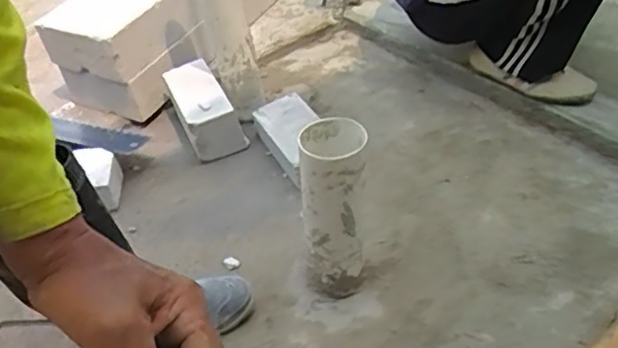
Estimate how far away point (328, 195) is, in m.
0.83
